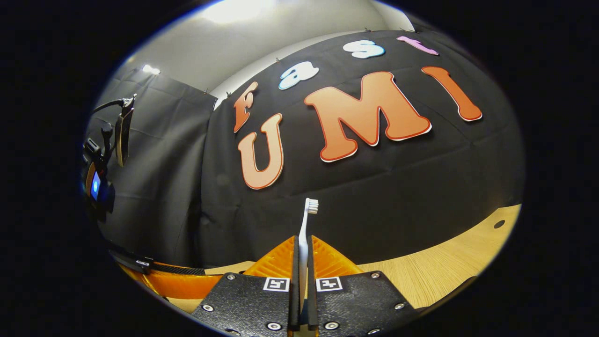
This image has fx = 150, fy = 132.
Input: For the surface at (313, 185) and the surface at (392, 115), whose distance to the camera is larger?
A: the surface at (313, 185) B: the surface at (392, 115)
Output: A: the surface at (313, 185)
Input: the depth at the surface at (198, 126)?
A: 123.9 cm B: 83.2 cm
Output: B: 83.2 cm
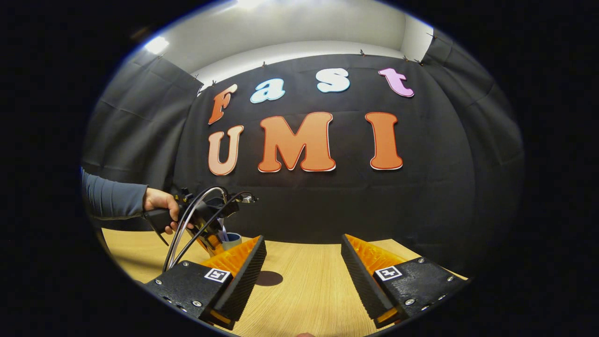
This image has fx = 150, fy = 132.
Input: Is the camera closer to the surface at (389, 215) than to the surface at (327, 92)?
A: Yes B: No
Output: A: Yes
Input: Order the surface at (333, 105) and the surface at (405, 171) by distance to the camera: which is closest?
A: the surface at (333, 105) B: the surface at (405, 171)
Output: B: the surface at (405, 171)
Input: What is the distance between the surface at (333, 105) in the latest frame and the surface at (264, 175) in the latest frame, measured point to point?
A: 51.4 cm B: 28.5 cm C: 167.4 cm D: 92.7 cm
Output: A: 51.4 cm
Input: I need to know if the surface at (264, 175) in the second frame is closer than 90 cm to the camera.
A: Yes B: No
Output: A: Yes
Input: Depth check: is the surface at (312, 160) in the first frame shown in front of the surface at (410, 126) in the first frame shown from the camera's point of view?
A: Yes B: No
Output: B: No
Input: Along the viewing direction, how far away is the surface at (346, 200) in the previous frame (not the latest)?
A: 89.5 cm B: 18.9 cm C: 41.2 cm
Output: C: 41.2 cm
